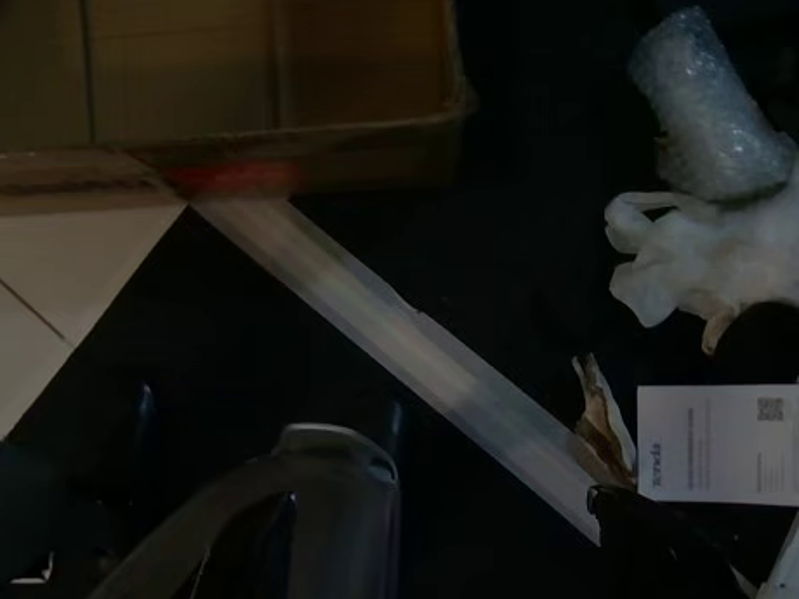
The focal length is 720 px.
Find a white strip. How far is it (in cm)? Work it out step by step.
Position in the image: (403, 339)
Opposite edges: (394, 374), (436, 323)
Span in pixels = sqrt((436 - 394)^2 + (374 - 323)^2) = 66 px
True span ≈ 5.9 cm
Distance from the camera = focal length * true span / span in pixels = 720 * 5.9 / 66 = 64.4 cm
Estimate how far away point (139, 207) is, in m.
0.650
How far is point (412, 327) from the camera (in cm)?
64.4
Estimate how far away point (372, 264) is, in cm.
63.8
